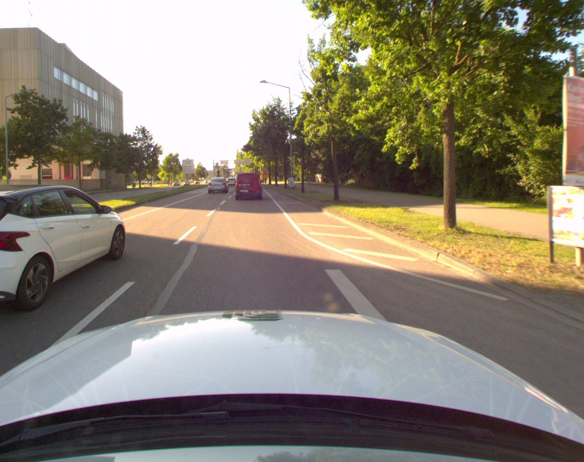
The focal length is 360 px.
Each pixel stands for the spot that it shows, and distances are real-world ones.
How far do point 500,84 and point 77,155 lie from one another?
153 feet

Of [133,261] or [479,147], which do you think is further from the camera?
[479,147]

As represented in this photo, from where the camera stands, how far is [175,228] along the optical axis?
1077 centimetres

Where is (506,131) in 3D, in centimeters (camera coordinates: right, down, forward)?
(532, -253, 965)

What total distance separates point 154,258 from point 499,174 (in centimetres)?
1834

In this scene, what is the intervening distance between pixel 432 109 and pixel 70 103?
6243cm

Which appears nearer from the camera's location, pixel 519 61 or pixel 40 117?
pixel 519 61

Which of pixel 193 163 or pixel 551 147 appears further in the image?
pixel 193 163

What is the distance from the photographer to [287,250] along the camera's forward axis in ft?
25.3

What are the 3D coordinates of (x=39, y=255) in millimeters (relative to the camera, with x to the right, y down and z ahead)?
(-3008, 303, 4088)

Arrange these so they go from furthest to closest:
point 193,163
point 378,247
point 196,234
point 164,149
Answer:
point 164,149 > point 193,163 > point 196,234 > point 378,247

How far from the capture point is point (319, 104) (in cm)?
1774

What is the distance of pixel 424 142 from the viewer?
10003 millimetres

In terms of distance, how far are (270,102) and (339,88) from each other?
2274cm

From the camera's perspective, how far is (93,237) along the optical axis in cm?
554

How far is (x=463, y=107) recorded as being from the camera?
32.7ft

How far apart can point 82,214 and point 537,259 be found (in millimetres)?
7184

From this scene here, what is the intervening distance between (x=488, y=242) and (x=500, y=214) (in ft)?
18.3

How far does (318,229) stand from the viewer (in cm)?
1066

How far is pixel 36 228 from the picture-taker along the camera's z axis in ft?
13.4

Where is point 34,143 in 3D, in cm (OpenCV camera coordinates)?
(-2548, -824, 3228)

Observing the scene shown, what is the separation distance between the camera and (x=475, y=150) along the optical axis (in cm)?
1930

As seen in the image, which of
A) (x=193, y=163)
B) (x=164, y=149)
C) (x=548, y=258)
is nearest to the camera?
(x=548, y=258)
